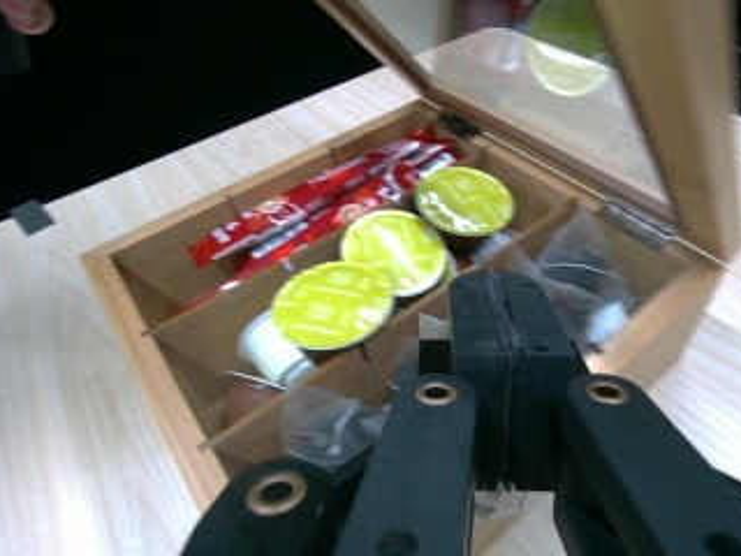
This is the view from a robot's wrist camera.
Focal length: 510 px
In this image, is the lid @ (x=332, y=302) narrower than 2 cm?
no
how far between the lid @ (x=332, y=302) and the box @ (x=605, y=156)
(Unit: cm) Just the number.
13.9
